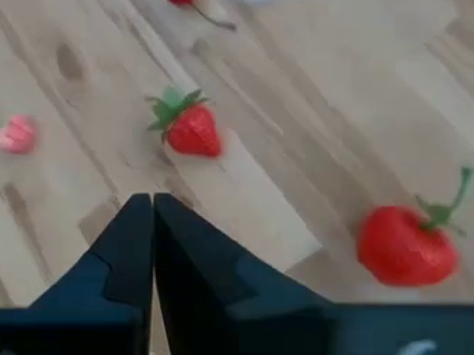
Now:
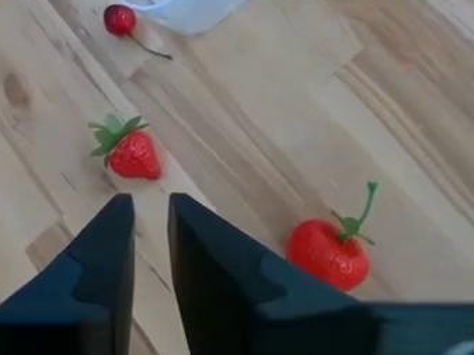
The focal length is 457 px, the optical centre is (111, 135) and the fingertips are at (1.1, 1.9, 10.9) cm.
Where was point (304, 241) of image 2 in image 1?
[380, 228]
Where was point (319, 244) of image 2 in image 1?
[397, 233]
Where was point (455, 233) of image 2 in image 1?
out of view
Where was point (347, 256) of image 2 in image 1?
[431, 247]
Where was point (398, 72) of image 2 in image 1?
out of view
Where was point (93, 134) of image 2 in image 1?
[150, 107]
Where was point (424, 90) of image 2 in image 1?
out of view
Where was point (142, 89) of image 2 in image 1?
[202, 61]
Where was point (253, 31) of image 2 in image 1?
out of view
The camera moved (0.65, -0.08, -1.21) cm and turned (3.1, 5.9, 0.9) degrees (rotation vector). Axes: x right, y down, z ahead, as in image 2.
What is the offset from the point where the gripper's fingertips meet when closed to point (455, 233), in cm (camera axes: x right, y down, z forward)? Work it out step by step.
In image 1: out of view, so can't triangulate
Depth by eye ≈ 24.0 cm
Right of the camera ≈ 18.3 cm
Down from the camera ≈ 5.2 cm
From the fingertips = (right, down, depth) - fingertips = (18.3, 5.2, 24.0) - (1.1, 1.9, 10.9) = (17.2, 3.3, 13.1) cm
Is that point where the fingertips would close? no
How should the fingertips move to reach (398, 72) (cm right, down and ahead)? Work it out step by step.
In image 1: out of view, so can't triangulate
Depth by eye ≈ 25.6 cm
Right of the camera ≈ 16.3 cm
Down from the camera ≈ -3.6 cm
From the fingertips = (right, down, depth) - fingertips = (16.3, -3.6, 25.6) - (1.1, 1.9, 10.9) = (15.2, -5.5, 14.7) cm
Is that point where the fingertips would close? no
